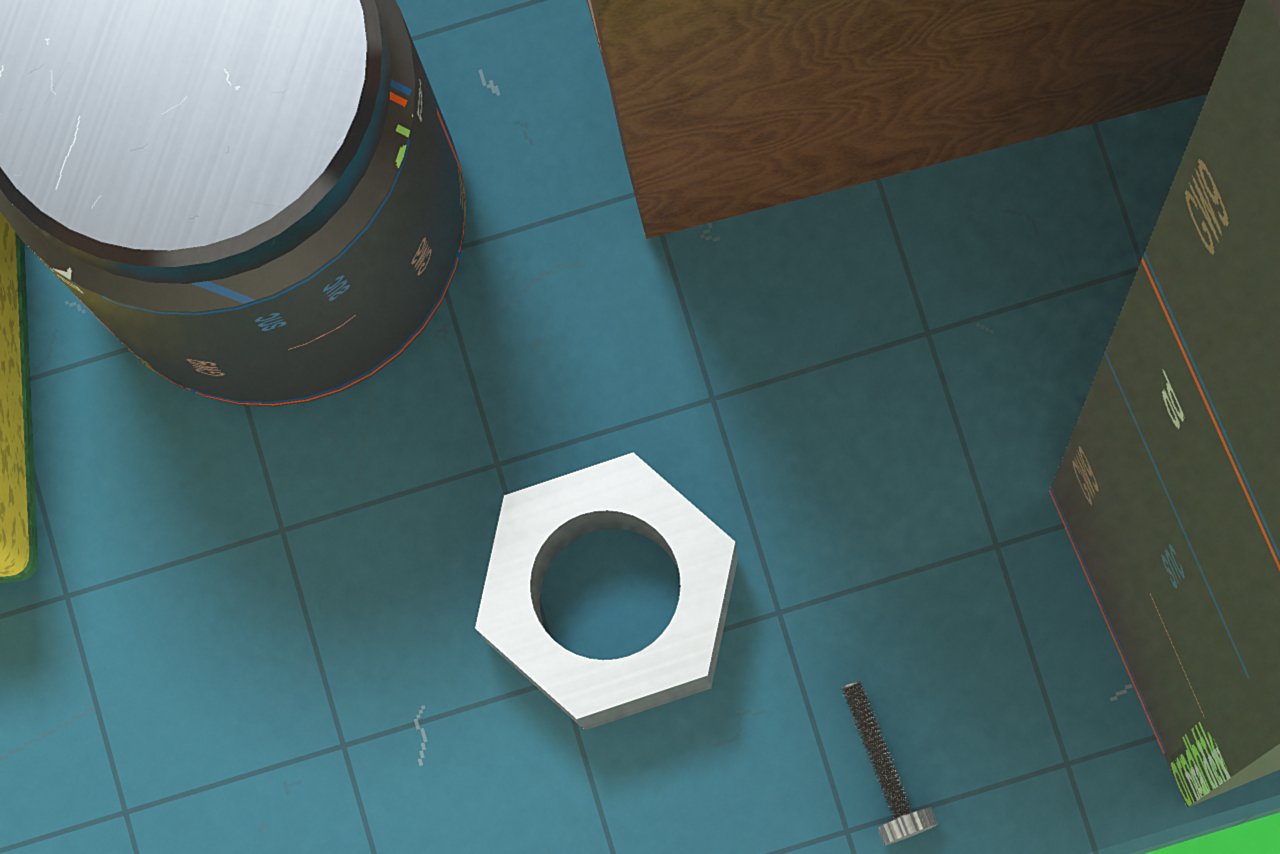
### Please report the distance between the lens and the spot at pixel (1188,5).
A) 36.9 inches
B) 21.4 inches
B)

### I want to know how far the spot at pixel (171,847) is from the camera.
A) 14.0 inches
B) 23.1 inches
B)

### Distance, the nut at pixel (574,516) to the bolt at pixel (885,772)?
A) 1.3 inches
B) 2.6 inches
B)

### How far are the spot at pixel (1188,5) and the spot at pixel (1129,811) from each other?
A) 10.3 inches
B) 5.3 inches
B)

